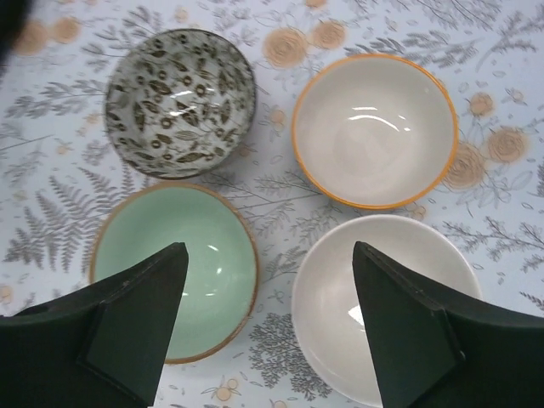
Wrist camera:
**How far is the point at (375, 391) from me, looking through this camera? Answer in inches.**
Approximately 8.0 in.

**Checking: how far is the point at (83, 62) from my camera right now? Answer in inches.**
I'd say 12.7 in.

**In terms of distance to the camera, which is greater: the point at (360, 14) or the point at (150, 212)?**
The point at (360, 14) sits farther back.

